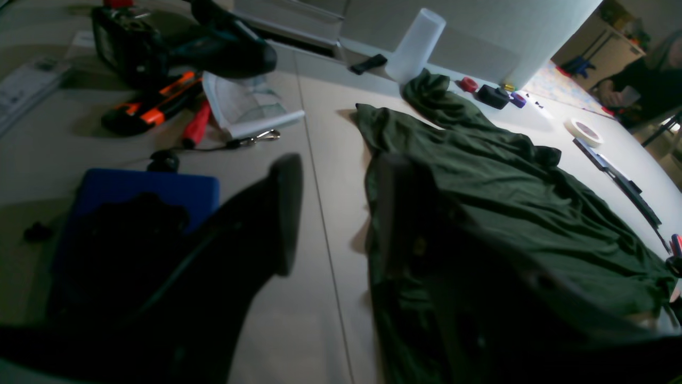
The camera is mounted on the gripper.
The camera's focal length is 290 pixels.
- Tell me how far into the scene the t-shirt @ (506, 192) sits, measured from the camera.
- 513 mm
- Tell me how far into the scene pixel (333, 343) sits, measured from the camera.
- 253 mm
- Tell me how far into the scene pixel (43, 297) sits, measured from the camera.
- 199 mm
